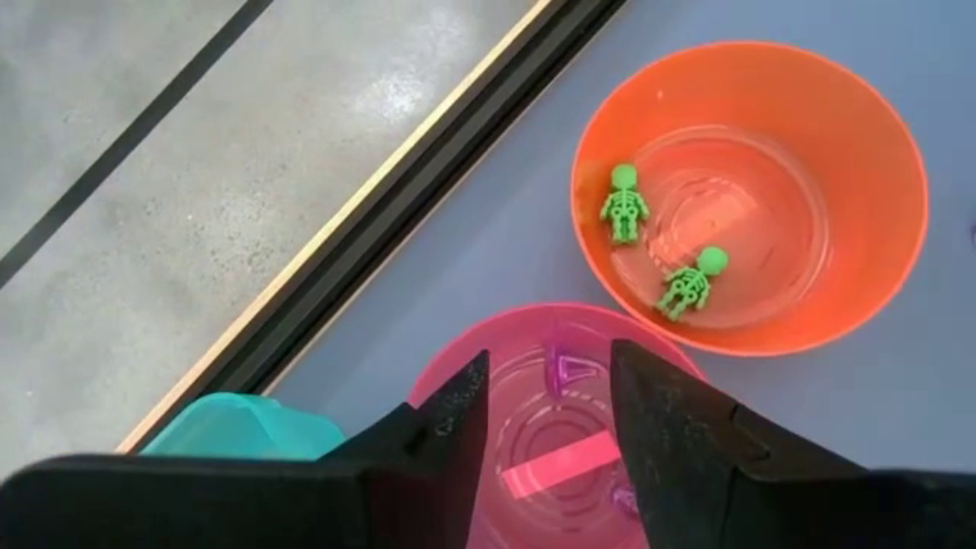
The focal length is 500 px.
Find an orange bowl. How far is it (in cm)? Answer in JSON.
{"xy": [767, 144], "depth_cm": 21.3}
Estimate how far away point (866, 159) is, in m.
0.182
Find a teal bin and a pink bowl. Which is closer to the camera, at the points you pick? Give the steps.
Teal bin: pixel (232, 426), depth ≈ 17.4 cm
Pink bowl: pixel (546, 340), depth ≈ 19.9 cm
Comparison: 17.4 < 19.9
Closer to the camera: teal bin
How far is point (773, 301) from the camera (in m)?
0.200
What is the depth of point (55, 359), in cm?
123.7
